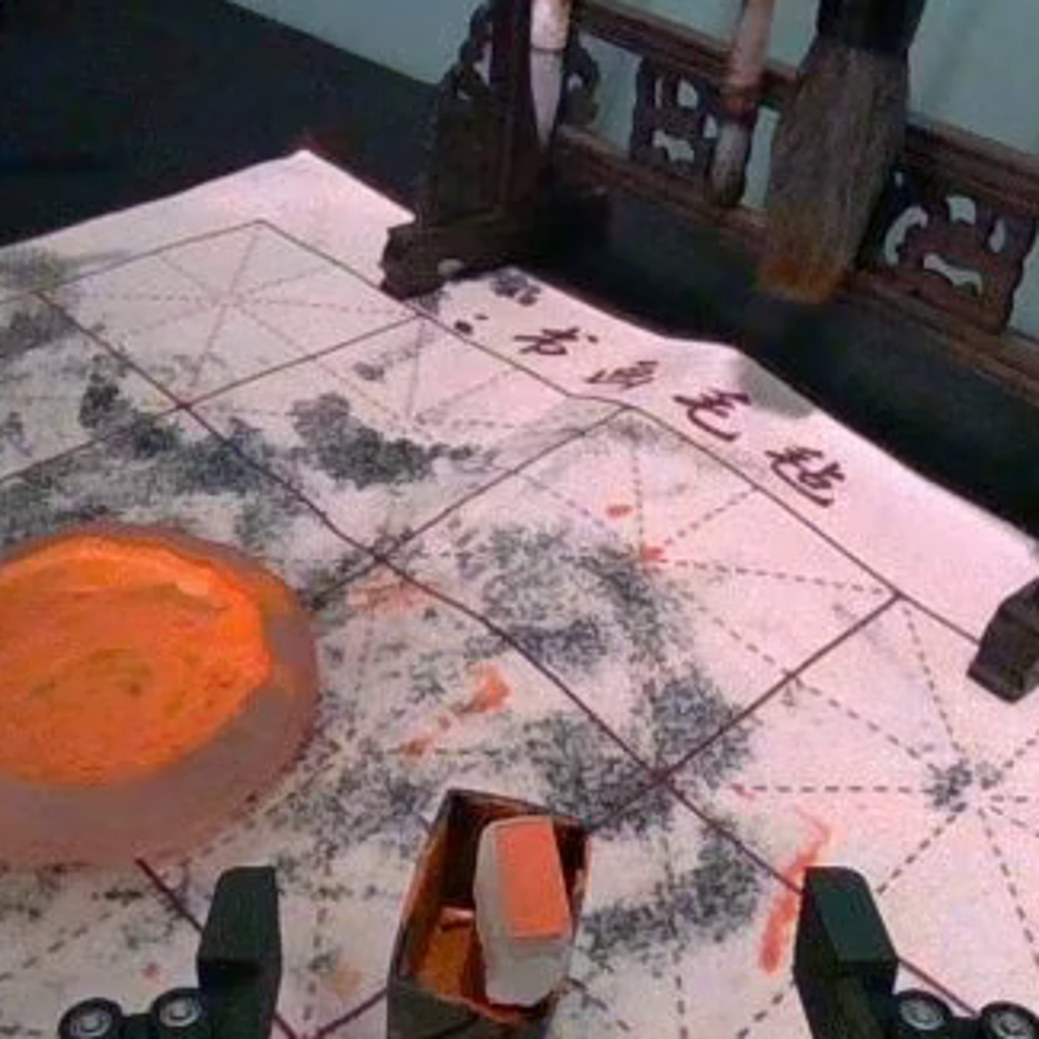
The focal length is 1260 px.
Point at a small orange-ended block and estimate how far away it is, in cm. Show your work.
Location: (522, 883)
Opposite edges: (515, 816), (531, 1001)
Apparent size = sqrt((531 - 515)^2 + (1001 - 816)^2) = 186 px
True size ≈ 2.8 cm
Distance = focal length * true size / apparent size = 1260 * 2.8 / 186 = 19.0 cm
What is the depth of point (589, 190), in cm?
48.9
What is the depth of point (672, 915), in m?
0.253
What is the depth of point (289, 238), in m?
0.493
